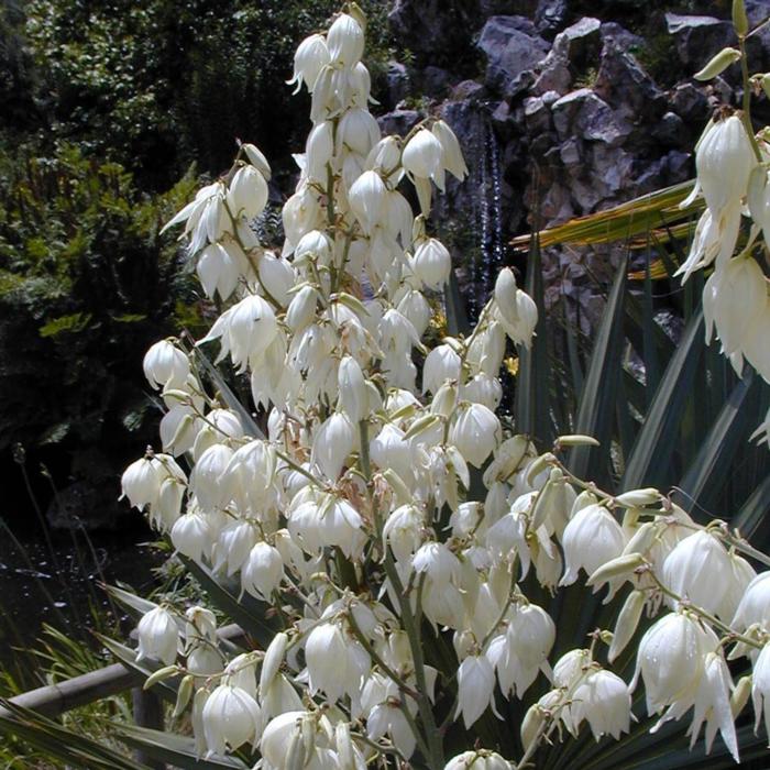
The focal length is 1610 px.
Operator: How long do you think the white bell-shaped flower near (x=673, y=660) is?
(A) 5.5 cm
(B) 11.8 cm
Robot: (A) 5.5 cm
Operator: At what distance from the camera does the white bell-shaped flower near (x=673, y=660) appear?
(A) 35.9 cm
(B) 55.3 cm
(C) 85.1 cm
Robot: (C) 85.1 cm
